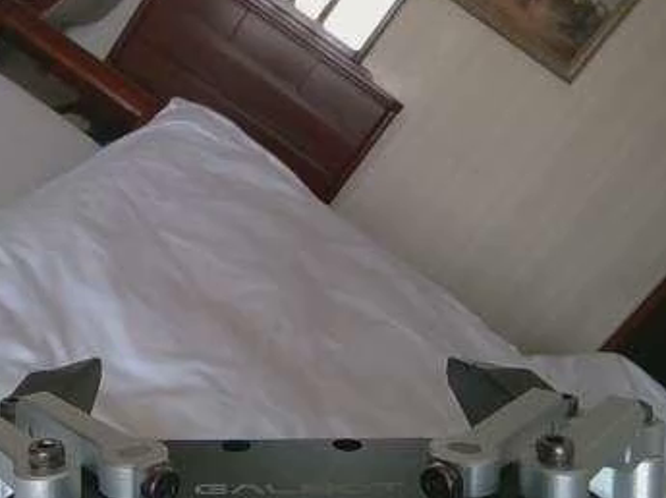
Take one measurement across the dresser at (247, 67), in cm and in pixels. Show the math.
Real size ≈ 113.1 cm
Opposite edges: (143, 3), (371, 145)
Size in pixels = √((371 − 143)² + (145 − 3)²) = 269 px
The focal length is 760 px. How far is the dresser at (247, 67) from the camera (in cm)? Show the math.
Distance = focal length × real size ÷ size in pixels = 760 × 113.1 ÷ 269 = 319.5 cm
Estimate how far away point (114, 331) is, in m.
0.695
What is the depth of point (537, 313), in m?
3.738
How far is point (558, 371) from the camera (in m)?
1.810
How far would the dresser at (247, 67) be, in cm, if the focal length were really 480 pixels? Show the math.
Distance = focal length × real size ÷ size in pixels = 480 × 113.1 ÷ 269 = 201.8 cm
